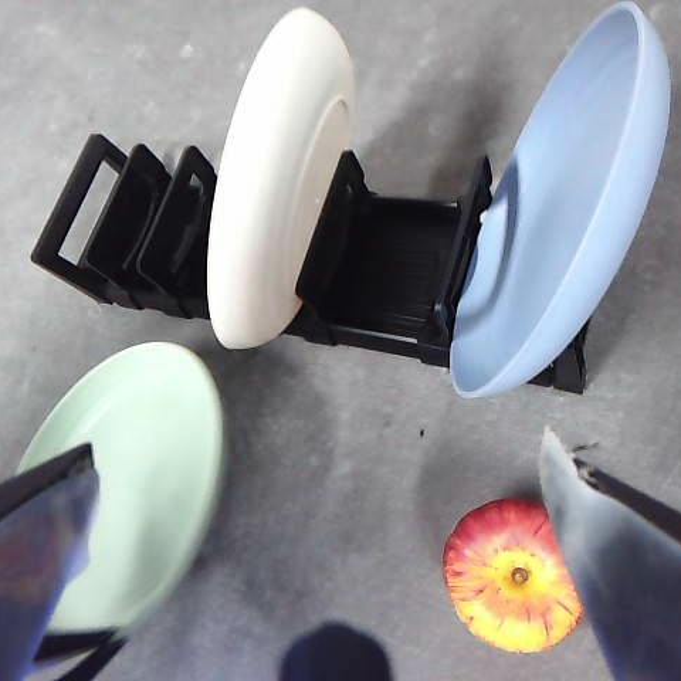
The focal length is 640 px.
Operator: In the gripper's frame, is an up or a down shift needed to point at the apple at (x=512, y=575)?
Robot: Down.
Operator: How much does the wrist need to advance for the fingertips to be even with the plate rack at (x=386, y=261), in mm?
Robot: Approximately 327 millimeters.
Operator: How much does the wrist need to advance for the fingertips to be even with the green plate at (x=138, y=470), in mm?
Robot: Approximately 271 millimeters.
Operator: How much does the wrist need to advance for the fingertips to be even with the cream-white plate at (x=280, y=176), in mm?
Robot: Approximately 197 millimeters.
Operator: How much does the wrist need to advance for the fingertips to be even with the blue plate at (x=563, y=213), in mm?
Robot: Approximately 233 millimeters.
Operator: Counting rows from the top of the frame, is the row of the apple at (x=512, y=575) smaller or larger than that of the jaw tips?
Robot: Larger.
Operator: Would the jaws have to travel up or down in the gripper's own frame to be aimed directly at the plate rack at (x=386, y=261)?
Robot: Down.
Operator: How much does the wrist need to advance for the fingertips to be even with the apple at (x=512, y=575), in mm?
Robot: Approximately 123 millimeters.
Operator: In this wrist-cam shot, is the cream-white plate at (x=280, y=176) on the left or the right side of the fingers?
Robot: Left.
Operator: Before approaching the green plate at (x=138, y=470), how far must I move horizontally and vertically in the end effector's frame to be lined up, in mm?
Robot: 131 millimeters to the left; 177 millimeters down.
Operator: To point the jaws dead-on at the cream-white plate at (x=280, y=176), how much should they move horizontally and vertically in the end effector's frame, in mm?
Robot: 21 millimeters to the left; 34 millimeters up.
